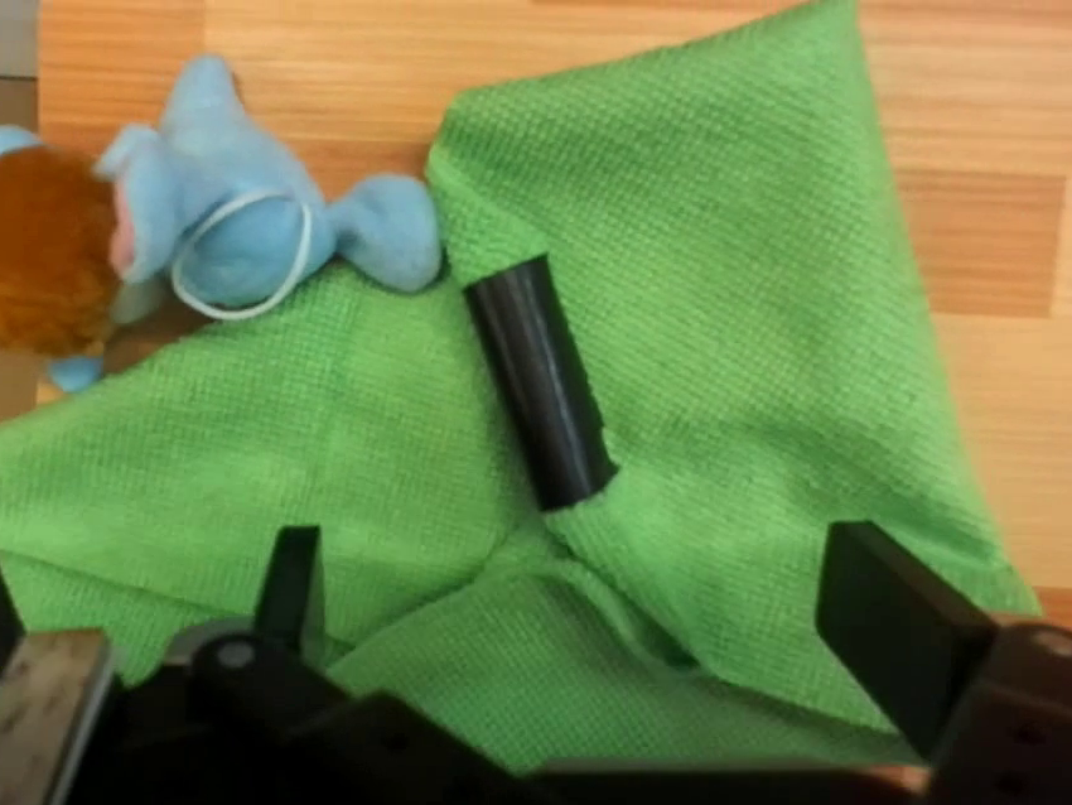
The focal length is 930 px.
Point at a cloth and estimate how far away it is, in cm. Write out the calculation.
Position in the image: (592, 632)
Opposite edges: (28, 623), (935, 350)
Span in the image = √((935 - 28)² + (623 - 350)²) = 947 px
Physical span ≈ 19.0 cm
Distance from the camera = focal length × physical span / span in the image = 930 × 19.0 / 947 = 18.7 cm
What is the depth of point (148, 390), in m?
0.185
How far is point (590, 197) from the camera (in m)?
0.184
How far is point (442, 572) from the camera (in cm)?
19.7
